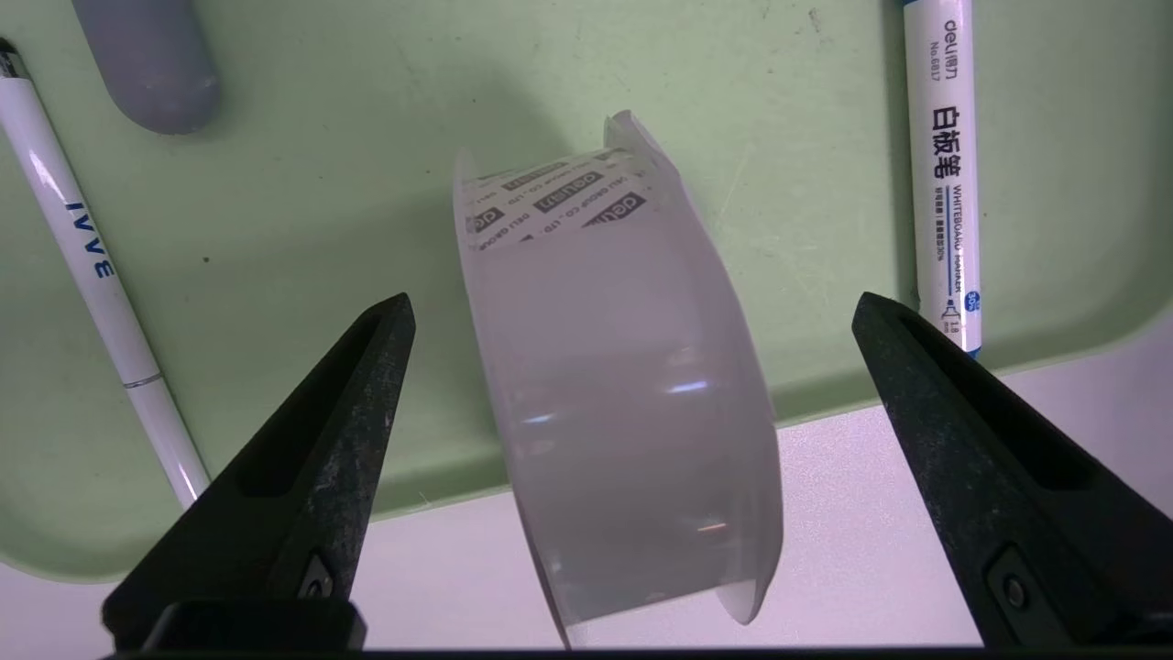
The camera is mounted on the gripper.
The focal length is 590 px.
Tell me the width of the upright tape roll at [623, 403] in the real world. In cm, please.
3.8
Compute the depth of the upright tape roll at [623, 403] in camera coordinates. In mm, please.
83
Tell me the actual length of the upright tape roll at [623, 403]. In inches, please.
3.2
